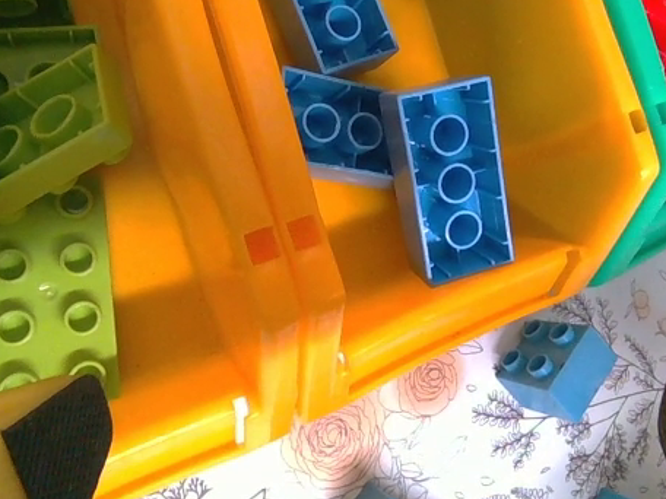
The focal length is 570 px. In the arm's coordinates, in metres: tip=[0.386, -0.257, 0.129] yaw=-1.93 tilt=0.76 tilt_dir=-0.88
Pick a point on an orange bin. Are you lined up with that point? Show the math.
Orange bin: at (527, 16)
Going straight down, the gripper lands at: (297, 369)
Gap right in the picture: about 0.081 m
Gap up in the picture: about 0.111 m
Picture right, in the arm's axes = (cos(yaw), sin(yaw)) = (cos(-1.93), sin(-1.93)) = (-0.352, -0.936)
Picture up, in the arm's axes = (-sin(yaw), cos(yaw)) = (0.936, -0.352)
Move = gap right * picture right + gap up * picture up = 0.081 * (-0.352, -0.936) + 0.111 * (0.936, -0.352) = (0.075, -0.115) m
Target = tip + move = (0.386, -0.257) + (0.075, -0.115) = (0.461, -0.372) m
Length of the move = sqrt(0.075^2 + (-0.115)^2) = 0.137 m
Lined up (within 0.02 m)? 0.137 >= 0.02, so no
